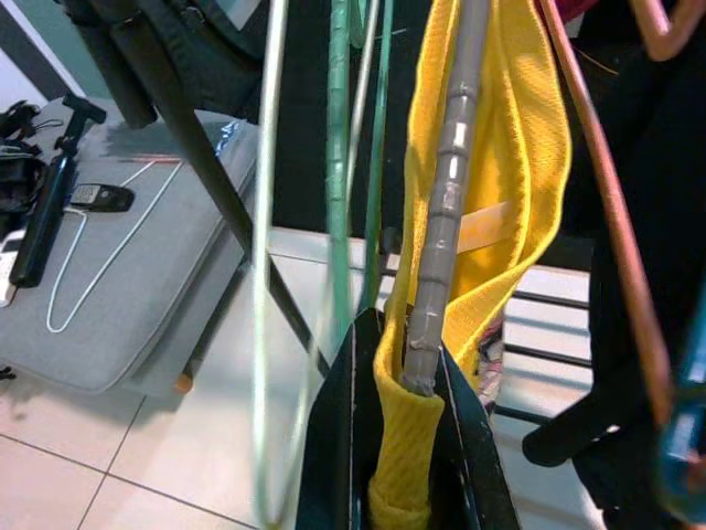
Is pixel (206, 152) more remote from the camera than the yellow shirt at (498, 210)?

yes

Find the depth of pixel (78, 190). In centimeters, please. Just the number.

79.3

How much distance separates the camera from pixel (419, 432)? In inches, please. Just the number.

2.5

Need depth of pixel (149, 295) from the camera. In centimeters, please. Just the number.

70.0

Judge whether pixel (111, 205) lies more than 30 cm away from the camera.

yes

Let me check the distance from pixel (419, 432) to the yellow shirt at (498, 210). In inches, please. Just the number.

3.2

